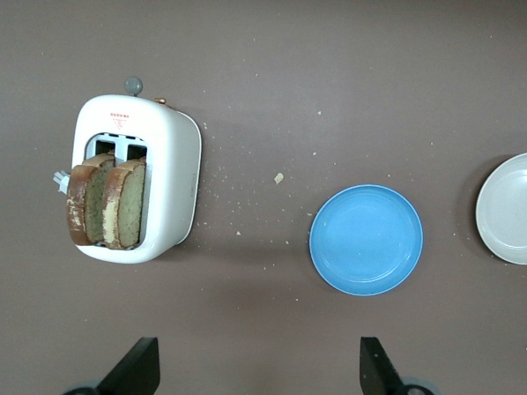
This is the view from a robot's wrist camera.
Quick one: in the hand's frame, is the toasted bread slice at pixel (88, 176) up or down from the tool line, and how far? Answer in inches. 3.4 up
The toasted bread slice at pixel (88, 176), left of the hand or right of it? left
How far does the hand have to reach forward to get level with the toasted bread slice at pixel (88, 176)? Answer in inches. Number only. 9.0
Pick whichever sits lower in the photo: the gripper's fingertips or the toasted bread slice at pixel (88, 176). the gripper's fingertips
